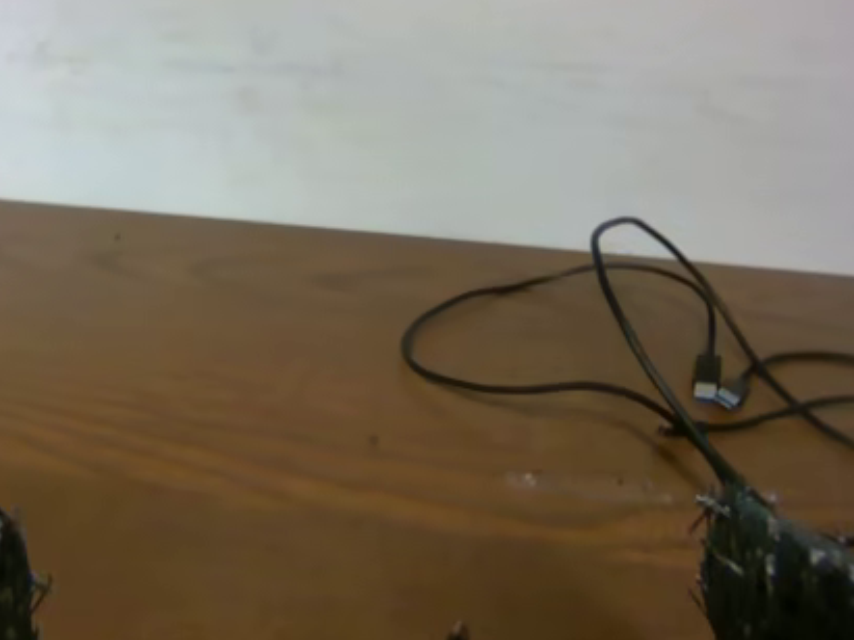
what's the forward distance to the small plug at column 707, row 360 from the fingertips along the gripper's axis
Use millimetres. Roughly 328 millimetres
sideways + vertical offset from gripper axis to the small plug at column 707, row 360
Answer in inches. Right by 9 inches; down by 5 inches
